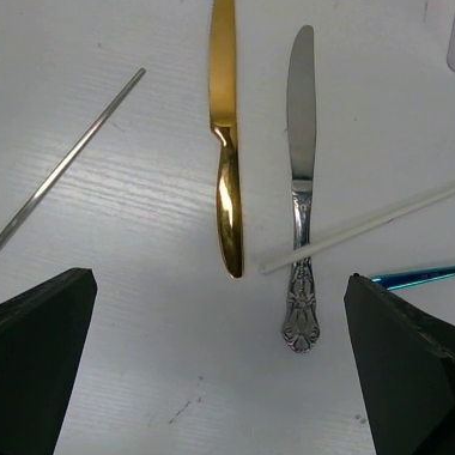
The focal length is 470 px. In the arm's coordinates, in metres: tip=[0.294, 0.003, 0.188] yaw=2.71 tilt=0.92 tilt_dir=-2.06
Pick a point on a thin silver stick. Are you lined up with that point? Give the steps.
Thin silver stick: at (90, 133)
Where the gripper would land if it went straight down: (208, 263)
Offset right in the picture ≈ -0.081 m
Offset up in the picture ≈ 0.088 m
Picture right, in the arm's axes = (cos(yaw), sin(yaw)) = (cos(2.71), sin(2.71)) = (-0.908, 0.418)
Picture up, in the arm's axes = (-sin(yaw), cos(yaw)) = (-0.418, -0.908)
Move = offset right * picture right + offset up * picture up = -0.081 * (-0.908, 0.418) + 0.088 * (-0.418, -0.908) = (0.037, -0.114) m
Goal = tip + move = (0.294, 0.003) + (0.037, -0.114) = (0.331, -0.111) m
Length of the move = sqrt(0.037^2 + (-0.114)^2) = 0.120 m
Lined up (within 0.02 m)? 0.120 >= 0.02, so no
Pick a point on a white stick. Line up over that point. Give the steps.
White stick: at (386, 214)
Where the gripper would land if it went straight down: (208, 263)
Offset right in the picture ≈ 0.126 m
Offset up in the picture ≈ 0.036 m
Picture right, in the arm's axes = (cos(yaw), sin(yaw)) = (cos(2.71), sin(2.71)) = (-0.908, 0.418)
Picture up, in the arm's axes = (-sin(yaw), cos(yaw)) = (-0.418, -0.908)
Move = offset right * picture right + offset up * picture up = 0.126 * (-0.908, 0.418) + 0.036 * (-0.418, -0.908) = (-0.129, 0.020) m
Goal = tip + move = (0.294, 0.003) + (-0.129, 0.020) = (0.165, 0.023) m
Length of the move = sqrt((-0.129)^2 + 0.020^2) = 0.131 m
Lined up before moving (within 0.02 m)? 0.131 >= 0.02, so no
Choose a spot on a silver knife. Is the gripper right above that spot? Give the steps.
Silver knife: at (301, 331)
Where the gripper would land if it went straight down: (208, 263)
Offset right in the picture ≈ 0.066 m
Offset up in the picture ≈ -0.047 m
Picture right, in the arm's axes = (cos(yaw), sin(yaw)) = (cos(2.71), sin(2.71)) = (-0.908, 0.418)
Picture up, in the arm's axes = (-sin(yaw), cos(yaw)) = (-0.418, -0.908)
Move = offset right * picture right + offset up * picture up = 0.066 * (-0.908, 0.418) + (-0.047) * (-0.418, -0.908) = (-0.040, 0.070) m
Goal = tip + move = (0.294, 0.003) + (-0.040, 0.070) = (0.254, 0.073) m
Length of the move = sqrt((-0.040)^2 + 0.070^2) = 0.081 m
Lined up (within 0.02 m)? 0.081 >= 0.02, so no
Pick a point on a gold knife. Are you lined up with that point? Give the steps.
Gold knife: at (224, 125)
Where the gripper would land if it went straight down: (208, 263)
Offset right in the picture ≈ 0.010 m
Offset up in the picture ≈ 0.095 m
Picture right, in the arm's axes = (cos(yaw), sin(yaw)) = (cos(2.71), sin(2.71)) = (-0.908, 0.418)
Picture up, in the arm's axes = (-sin(yaw), cos(yaw)) = (-0.418, -0.908)
Move = offset right * picture right + offset up * picture up = 0.010 * (-0.908, 0.418) + 0.095 * (-0.418, -0.908) = (-0.049, -0.082) m
Goal = tip + move = (0.294, 0.003) + (-0.049, -0.082) = (0.245, -0.079) m
Length of the move = sqrt((-0.049)^2 + (-0.082)^2) = 0.096 m
Lined up (within 0.02 m)? 0.096 >= 0.02, so no
